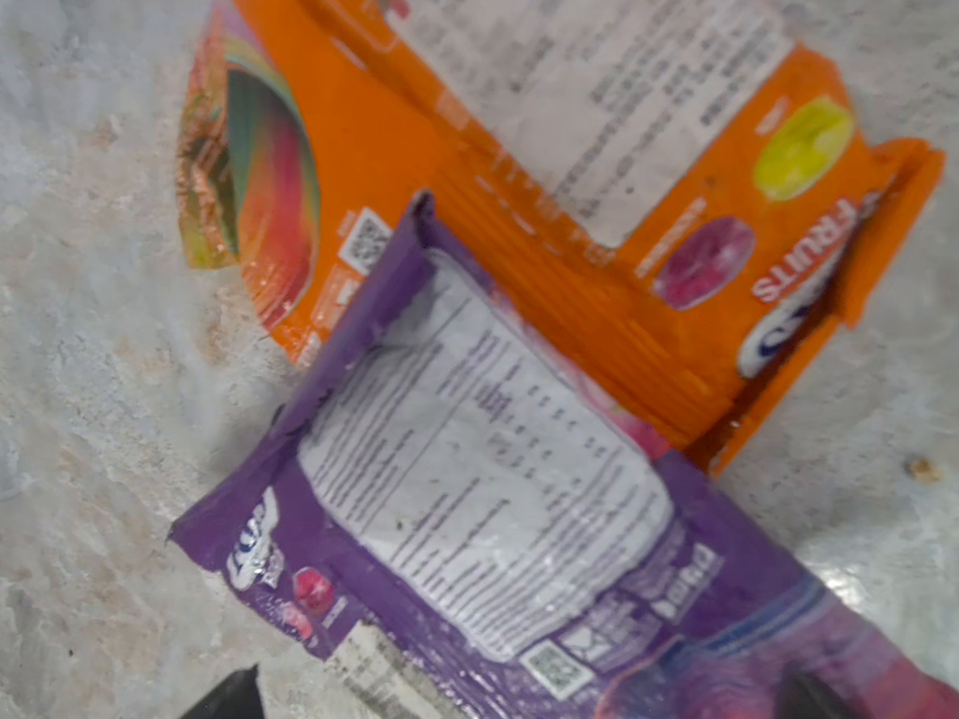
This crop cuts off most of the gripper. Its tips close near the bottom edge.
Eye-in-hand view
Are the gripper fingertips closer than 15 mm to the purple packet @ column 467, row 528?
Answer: Nope.
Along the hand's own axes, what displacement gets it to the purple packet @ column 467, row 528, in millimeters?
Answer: Left: 8 mm, up: 22 mm, forward: 17 mm.
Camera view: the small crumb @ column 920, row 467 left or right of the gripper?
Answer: Right.
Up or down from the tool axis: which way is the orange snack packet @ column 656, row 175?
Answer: Up.
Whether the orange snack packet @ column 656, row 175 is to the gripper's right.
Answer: Yep.
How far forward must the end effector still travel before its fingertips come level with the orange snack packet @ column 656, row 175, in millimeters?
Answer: About 38 mm.
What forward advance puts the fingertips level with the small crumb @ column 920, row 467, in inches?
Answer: About 1.6 in.
